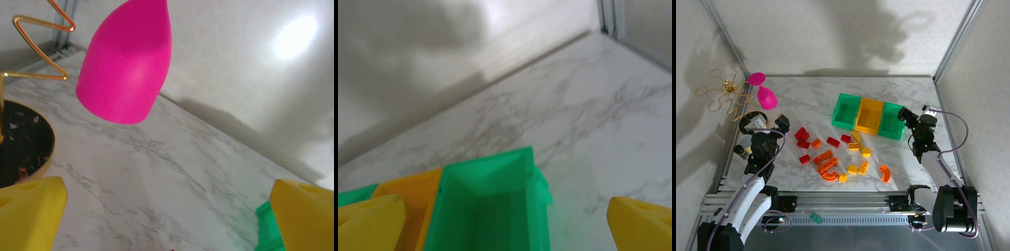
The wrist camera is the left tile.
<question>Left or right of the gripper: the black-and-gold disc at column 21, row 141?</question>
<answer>Hmm, left.</answer>
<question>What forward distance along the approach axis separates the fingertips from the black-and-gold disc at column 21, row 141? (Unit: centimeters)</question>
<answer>Close to 14.5 cm.</answer>
